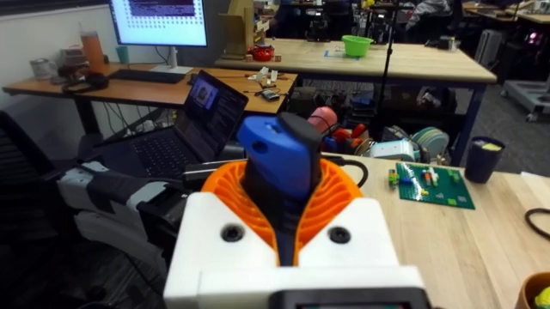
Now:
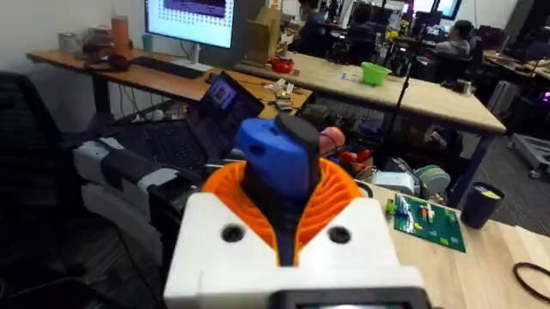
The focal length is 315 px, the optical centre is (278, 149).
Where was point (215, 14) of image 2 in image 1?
[185, 13]
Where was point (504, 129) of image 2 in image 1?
[494, 78]
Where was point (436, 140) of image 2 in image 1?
[429, 101]
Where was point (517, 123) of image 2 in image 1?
[507, 69]
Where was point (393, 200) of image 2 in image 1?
[394, 170]
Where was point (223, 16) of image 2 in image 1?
[193, 14]
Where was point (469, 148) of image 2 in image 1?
[463, 103]
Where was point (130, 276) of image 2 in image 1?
[150, 290]
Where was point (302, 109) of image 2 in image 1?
[289, 94]
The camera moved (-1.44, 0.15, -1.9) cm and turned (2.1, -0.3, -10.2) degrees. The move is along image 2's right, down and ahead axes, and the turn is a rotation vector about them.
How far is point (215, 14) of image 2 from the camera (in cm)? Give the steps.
Match in image 1: (185, 13)
Lens distortion: small
With the camera's turn undone = (185, 13) rotated by (-2.1, 0.3, 10.2) degrees = (212, 13)
Shift in x = 212 - 215 = -3 px, too small to triangulate
Depth ~ 180.6 cm
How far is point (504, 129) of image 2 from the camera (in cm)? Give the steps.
Match in image 1: (494, 78)
Lens distortion: small
With the camera's turn undone = (494, 78) rotated by (-2.1, 0.3, 10.2) degrees = (503, 129)
Shift in x = 503 - 504 = -1 px, too small to triangulate
Depth ~ 192.8 cm
